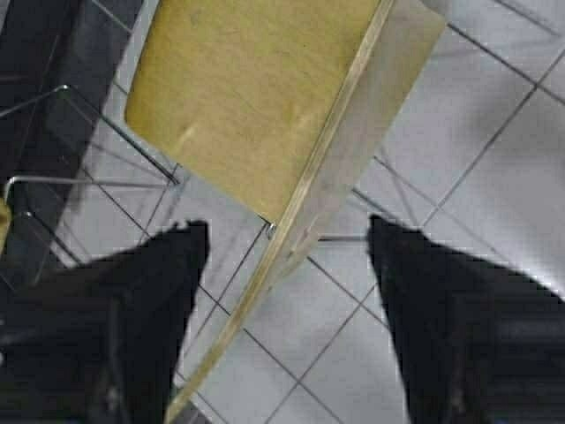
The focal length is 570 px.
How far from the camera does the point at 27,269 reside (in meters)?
1.701

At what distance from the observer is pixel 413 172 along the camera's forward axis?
1.110 metres

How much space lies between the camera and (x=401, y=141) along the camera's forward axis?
3.622ft

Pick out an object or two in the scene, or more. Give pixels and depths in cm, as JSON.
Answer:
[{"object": "seat", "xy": [248, 88], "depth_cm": 79.6}]

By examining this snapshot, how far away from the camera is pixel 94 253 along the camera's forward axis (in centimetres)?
157.3

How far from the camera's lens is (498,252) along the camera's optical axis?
1.073 meters

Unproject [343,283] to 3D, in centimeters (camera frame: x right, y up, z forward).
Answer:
(8.0, -18.4, 123.4)

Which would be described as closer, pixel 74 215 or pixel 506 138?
pixel 506 138

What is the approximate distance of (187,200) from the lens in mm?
1365

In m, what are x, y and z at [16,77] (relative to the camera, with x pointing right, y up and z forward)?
(-0.704, 0.293, 1.388)

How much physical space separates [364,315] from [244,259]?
304 millimetres

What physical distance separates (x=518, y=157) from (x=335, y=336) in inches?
22.04

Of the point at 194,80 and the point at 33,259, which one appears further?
the point at 33,259

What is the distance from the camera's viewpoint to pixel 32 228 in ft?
5.442

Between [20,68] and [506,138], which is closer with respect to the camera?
[506,138]

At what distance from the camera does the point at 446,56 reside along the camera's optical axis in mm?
1032

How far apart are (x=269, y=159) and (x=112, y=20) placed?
2.488 ft

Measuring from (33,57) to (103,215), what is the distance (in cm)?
42.8
